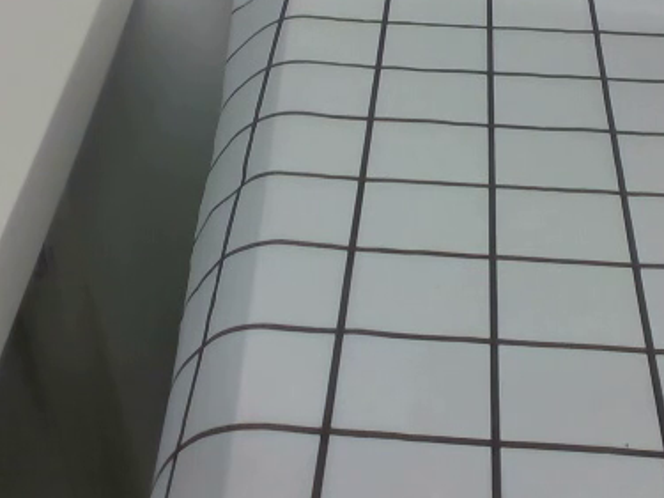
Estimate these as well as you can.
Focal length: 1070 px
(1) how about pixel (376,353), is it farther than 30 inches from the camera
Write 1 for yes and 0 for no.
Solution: 0
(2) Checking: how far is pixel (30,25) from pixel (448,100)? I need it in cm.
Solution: 18.5 centimeters
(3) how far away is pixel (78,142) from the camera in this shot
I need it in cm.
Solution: 44.7 centimeters
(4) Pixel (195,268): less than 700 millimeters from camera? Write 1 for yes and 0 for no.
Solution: 1
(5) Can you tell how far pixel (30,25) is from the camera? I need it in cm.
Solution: 46.8 centimeters
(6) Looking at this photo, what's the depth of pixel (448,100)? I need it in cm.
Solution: 42.2 centimeters
